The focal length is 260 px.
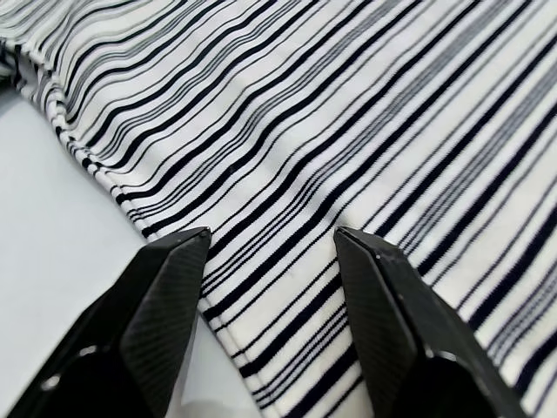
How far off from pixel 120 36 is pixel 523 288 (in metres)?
0.220

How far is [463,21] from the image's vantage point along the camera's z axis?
0.119 meters

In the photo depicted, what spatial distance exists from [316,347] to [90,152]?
0.142m

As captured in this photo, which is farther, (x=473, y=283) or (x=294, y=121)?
(x=294, y=121)

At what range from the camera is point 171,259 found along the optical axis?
0.230 ft

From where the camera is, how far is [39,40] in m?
0.157

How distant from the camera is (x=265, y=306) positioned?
0.093 m

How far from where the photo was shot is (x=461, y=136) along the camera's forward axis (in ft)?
0.343

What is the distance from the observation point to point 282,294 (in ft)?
0.308

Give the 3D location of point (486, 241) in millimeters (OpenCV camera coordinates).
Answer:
(71, 6, 90)

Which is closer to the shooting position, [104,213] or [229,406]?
[229,406]

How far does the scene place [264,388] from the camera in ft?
0.286

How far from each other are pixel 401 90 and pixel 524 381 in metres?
0.112

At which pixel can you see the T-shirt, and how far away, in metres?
[365, 131], 0.113 metres

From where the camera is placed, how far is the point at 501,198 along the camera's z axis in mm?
94

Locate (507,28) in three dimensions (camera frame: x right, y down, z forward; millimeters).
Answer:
(102, -87, 115)

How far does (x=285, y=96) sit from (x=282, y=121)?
14 mm
